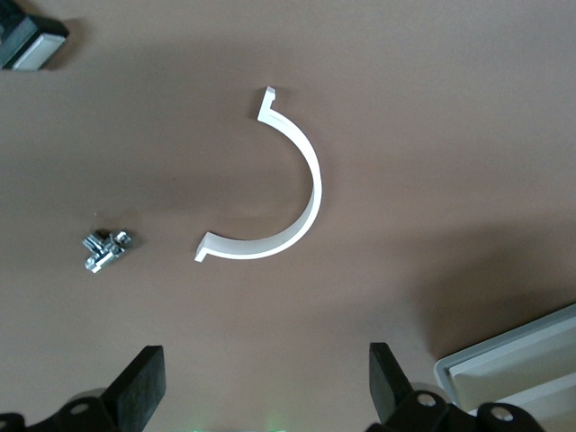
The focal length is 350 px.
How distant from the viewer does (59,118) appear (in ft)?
1.047

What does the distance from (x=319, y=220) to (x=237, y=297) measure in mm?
147

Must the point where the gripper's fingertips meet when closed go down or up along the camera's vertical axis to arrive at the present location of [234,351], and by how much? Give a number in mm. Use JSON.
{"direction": "down", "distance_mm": 120}

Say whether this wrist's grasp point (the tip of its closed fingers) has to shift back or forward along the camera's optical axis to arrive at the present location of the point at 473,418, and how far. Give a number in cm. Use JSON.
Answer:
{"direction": "back", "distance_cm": 6.3}

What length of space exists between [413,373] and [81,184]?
49.8 cm

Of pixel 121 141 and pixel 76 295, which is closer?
pixel 121 141

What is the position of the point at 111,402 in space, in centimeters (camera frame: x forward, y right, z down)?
(11.3, -5.9, 6.0)

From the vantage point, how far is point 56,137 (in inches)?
12.93

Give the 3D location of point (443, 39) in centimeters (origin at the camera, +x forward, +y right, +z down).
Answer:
(28.7, 12.7, -15.0)

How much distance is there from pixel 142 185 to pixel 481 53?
336 mm

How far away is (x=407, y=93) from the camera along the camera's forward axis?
0.309 meters

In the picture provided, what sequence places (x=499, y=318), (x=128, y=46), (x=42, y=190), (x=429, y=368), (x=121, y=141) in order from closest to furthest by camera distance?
1. (x=128, y=46)
2. (x=121, y=141)
3. (x=42, y=190)
4. (x=499, y=318)
5. (x=429, y=368)

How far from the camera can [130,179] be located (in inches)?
13.80

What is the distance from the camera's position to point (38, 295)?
1.409ft

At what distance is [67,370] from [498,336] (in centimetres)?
60.7

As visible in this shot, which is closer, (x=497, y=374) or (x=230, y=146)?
(x=230, y=146)

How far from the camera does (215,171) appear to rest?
34.6 centimetres

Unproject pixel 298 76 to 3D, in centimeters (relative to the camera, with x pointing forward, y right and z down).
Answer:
(30.2, 0.7, -12.4)

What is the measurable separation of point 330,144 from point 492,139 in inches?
6.09

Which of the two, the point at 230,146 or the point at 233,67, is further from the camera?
the point at 230,146

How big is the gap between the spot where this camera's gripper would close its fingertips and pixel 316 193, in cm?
20.2

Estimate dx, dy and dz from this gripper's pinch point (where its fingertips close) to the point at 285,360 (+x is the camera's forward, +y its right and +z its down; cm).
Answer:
(32.7, 0.3, 13.6)

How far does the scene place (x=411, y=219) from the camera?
1.229ft

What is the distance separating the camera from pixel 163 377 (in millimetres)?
151

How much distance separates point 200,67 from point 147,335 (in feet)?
1.150

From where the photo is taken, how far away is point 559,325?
16.96 inches

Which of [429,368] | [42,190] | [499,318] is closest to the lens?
[42,190]
